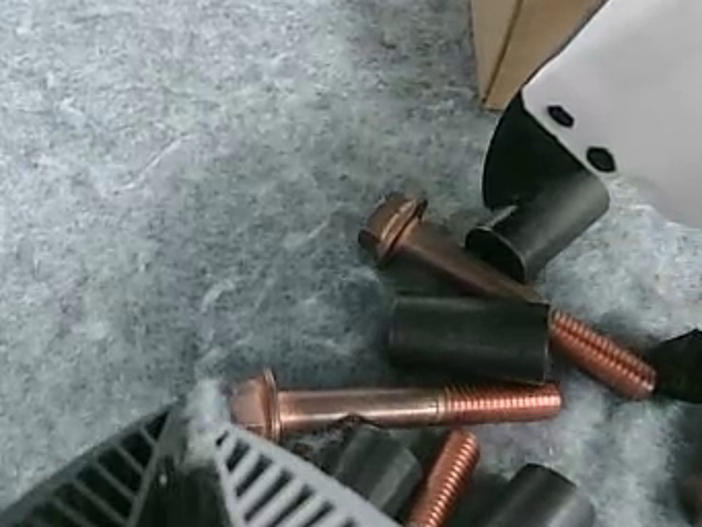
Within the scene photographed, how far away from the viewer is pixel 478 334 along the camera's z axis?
20.7cm

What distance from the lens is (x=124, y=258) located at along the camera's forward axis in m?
0.225

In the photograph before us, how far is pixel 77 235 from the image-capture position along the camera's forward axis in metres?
0.227

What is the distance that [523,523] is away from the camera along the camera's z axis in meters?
0.186

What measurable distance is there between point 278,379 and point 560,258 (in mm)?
79

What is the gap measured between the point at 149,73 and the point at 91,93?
0.018m

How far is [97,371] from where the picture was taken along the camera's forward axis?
0.207 metres

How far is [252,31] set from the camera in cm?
27.5

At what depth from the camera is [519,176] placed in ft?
0.727

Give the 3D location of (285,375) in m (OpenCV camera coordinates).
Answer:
(-0.015, 0.026, 0.212)

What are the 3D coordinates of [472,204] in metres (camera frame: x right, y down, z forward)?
(0.031, -0.015, 0.246)

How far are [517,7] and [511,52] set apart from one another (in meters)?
0.014

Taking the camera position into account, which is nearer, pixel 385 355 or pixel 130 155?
pixel 385 355

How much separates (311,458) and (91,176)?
97mm

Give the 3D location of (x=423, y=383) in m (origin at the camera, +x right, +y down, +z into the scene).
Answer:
(0.016, 0.028, 0.215)

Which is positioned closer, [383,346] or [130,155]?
[383,346]

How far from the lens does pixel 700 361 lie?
8.41 inches

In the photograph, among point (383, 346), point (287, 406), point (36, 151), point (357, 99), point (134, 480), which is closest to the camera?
point (134, 480)

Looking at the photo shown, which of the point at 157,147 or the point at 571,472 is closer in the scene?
the point at 571,472

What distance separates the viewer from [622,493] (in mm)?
206

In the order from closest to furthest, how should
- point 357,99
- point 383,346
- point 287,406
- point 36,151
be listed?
1. point 287,406
2. point 383,346
3. point 36,151
4. point 357,99

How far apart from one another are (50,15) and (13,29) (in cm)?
1.2

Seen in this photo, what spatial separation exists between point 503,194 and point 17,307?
12.0 centimetres
